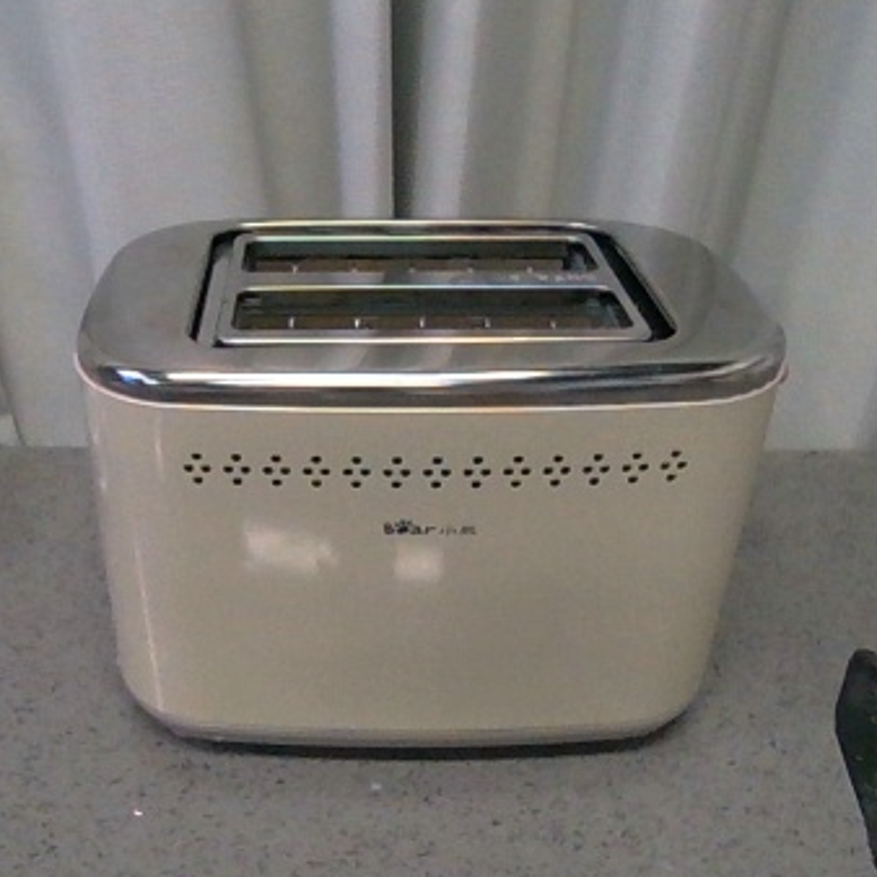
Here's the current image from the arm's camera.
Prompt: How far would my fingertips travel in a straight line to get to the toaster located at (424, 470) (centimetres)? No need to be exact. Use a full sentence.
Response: From the end effector fingertips to the toaster located at (424, 470) it is 24 cm.

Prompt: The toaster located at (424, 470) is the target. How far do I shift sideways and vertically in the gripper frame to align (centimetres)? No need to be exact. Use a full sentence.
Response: To center the toaster located at (424, 470) on the tool axis, the gripper moves 3 cm to the right and 11 cm down.

